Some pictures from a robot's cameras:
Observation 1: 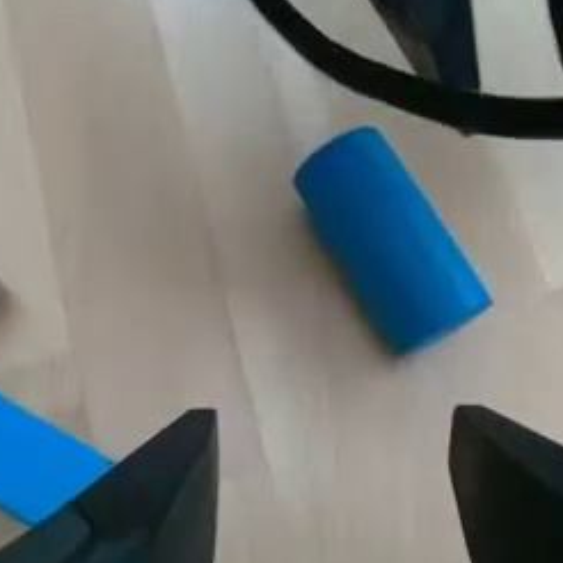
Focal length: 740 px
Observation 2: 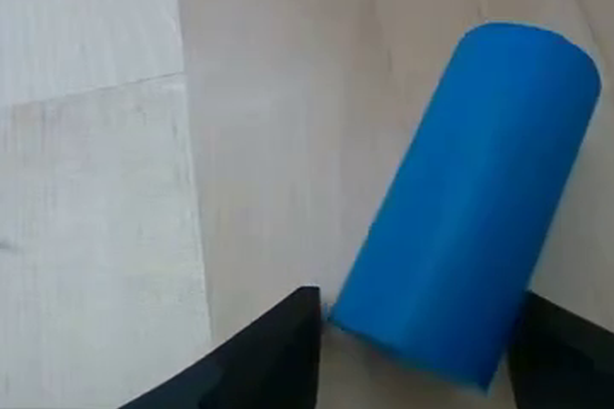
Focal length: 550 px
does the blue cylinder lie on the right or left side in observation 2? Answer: right
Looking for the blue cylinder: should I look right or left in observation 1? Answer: right
